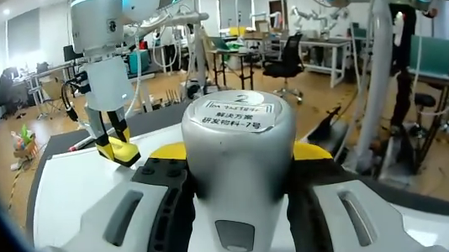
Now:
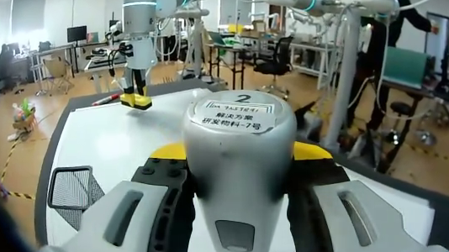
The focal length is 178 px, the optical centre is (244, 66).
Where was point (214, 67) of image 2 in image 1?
[220, 75]
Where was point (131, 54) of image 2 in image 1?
[87, 87]
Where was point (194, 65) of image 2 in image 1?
[198, 75]
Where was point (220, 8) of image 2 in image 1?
[219, 12]
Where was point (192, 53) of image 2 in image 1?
[195, 61]
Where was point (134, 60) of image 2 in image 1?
[95, 97]
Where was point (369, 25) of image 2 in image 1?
[400, 13]
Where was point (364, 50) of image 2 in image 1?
[397, 43]
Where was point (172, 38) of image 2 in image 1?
[172, 47]
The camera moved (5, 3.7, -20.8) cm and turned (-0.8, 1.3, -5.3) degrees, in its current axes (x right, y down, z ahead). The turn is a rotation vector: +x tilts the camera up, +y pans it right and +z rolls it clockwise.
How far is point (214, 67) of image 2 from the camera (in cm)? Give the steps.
Match in image 1: (220, 75)
Lens distortion: small
Corrected for the turn = (220, 75) rotated by (0.8, -1.3, 5.3) degrees = (215, 70)
Shift in y = 70 - 67 = 3 px, too small to triangulate
Depth by eye ≈ 349.5 cm
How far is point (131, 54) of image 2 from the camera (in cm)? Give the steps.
Match in image 1: (87, 87)
Lens distortion: too large to triangulate
Depth by eye ≈ 38.7 cm
